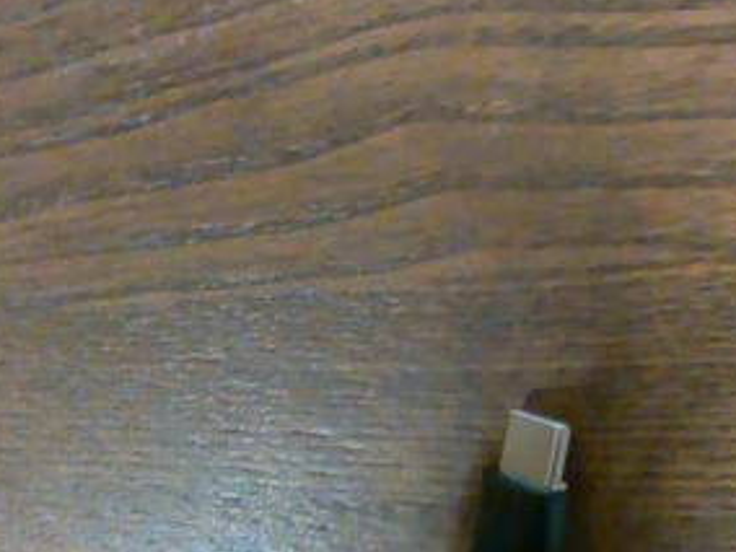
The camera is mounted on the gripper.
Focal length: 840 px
The surface at x=721, y=478 sits 8 cm from the camera.
For the surface at x=128, y=53 versus the surface at x=628, y=203, closer to the camera is the surface at x=628, y=203.
Depth-wise, of the surface at x=548, y=50 and the surface at x=193, y=540, the nearer is the surface at x=548, y=50.
The surface at x=426, y=379 has a depth from the camera of 10 cm.
The camera sees the surface at x=599, y=340 at a depth of 9 cm.
